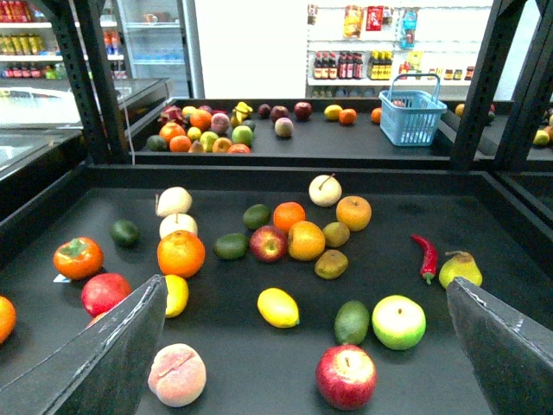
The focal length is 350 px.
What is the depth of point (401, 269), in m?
0.744
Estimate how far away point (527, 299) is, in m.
0.665
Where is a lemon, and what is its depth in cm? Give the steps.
Pixel: (278, 309)
Endpoints: (261, 292), (296, 326)
Size in the image = √((296 − 261)² + (326 − 292)²) = 49 px
Real size ≈ 8.8 cm
Distance from the camera = focal length × real size / size in the image = 350 × 8.8 / 49 = 62.9 cm
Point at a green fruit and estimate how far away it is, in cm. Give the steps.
Pixel: (352, 322)
Endpoints: (334, 322), (369, 322)
Size in the image = 369 − 334 = 35 px
Real size ≈ 5.8 cm
Distance from the camera = focal length × real size / size in the image = 350 × 5.8 / 35 = 58.0 cm
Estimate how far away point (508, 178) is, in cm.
97.2
